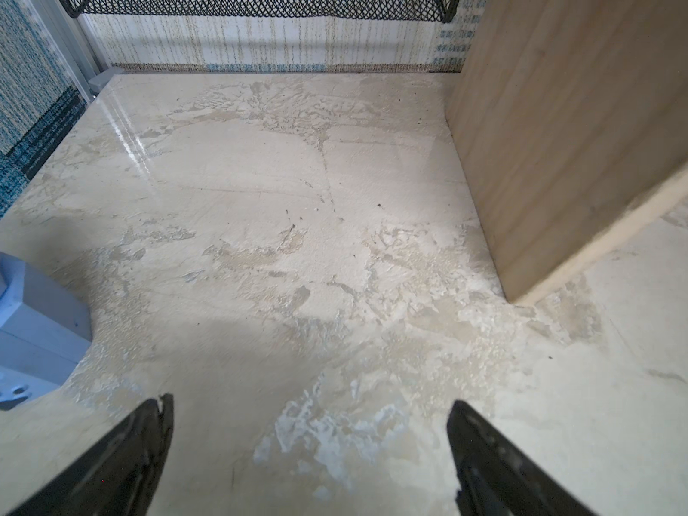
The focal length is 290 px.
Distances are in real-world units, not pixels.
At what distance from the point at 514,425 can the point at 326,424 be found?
94 mm

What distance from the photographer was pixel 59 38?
293 mm

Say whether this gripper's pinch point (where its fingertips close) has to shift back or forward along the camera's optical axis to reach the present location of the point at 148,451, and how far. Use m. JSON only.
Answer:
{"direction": "back", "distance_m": 0.022}

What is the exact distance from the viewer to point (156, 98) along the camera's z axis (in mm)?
293

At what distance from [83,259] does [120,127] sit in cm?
15.4

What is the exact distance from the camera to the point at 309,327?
17.2 cm

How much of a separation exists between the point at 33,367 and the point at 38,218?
0.456ft

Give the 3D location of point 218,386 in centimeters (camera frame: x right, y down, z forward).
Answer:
(-6.8, 6.5, 15.0)

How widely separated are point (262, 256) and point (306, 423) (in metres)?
0.101

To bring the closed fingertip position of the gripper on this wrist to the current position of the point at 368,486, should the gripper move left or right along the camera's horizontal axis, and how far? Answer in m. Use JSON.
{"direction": "right", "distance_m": 0.023}

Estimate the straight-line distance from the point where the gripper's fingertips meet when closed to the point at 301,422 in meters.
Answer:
0.060

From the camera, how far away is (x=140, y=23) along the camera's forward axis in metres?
0.305

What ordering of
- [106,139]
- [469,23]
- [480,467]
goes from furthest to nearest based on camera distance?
1. [469,23]
2. [106,139]
3. [480,467]

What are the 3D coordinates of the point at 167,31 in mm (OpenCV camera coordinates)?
(-212, -254, 314)

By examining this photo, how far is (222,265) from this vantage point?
0.188 m

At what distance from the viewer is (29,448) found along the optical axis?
0.124 meters

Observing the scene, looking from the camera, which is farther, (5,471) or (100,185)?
(100,185)

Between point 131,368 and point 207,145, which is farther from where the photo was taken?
point 207,145

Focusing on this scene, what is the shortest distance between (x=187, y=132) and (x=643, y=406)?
1.212ft

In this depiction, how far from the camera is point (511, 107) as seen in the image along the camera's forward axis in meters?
0.195

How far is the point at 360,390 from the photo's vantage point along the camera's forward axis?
15.8cm

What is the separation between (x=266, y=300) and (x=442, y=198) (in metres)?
0.157

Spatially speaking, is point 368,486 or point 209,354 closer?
point 368,486

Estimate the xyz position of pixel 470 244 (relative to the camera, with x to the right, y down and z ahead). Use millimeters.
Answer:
(87, -9, 216)

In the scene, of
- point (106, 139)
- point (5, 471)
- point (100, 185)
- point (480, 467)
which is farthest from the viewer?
point (106, 139)

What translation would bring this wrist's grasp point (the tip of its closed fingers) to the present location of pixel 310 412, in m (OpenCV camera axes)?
(-0.005, 0.026, 0.053)

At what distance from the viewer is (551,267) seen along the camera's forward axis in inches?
6.43
